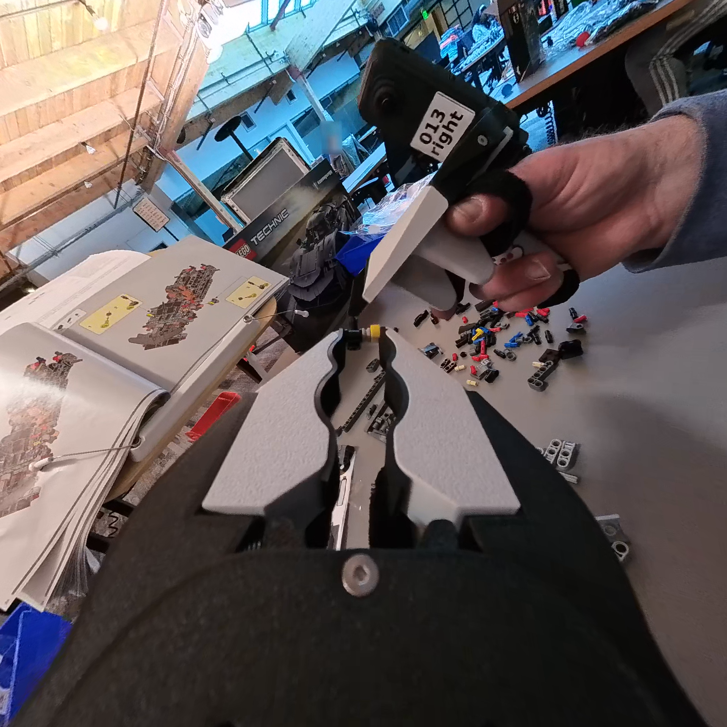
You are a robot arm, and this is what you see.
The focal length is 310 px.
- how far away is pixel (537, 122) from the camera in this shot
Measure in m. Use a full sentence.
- The range from the camera to pixel (537, 122) is 2.676 meters.
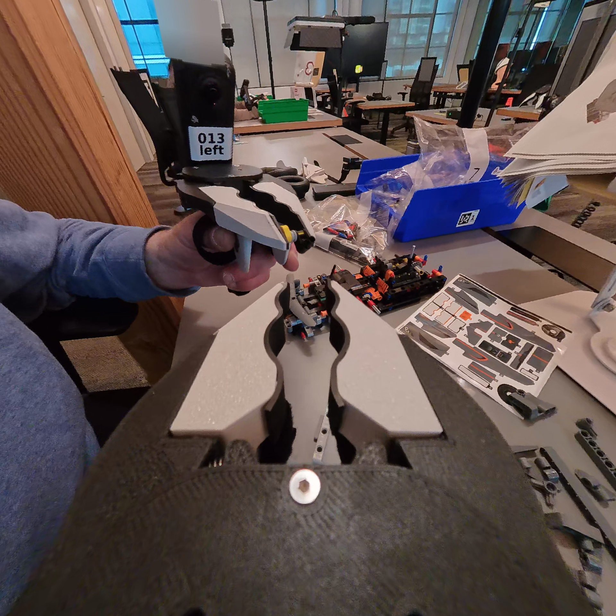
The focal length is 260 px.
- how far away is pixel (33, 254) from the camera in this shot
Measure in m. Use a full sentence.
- The range from the camera to pixel (33, 254) is 0.291 meters.
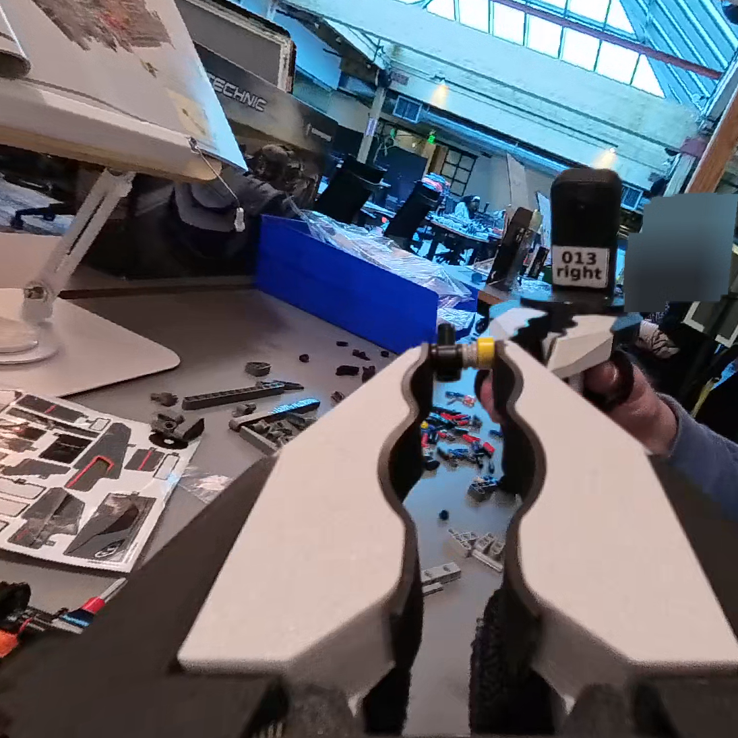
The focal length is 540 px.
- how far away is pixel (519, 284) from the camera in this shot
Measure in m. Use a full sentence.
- The range from the camera to pixel (519, 284) is 2.450 meters.
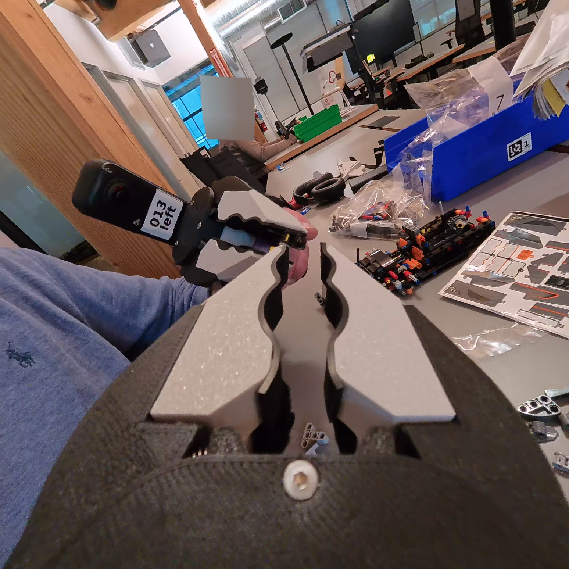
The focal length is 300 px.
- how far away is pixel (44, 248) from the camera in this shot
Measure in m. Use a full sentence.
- The range from the camera to pixel (44, 248) is 3.208 meters.
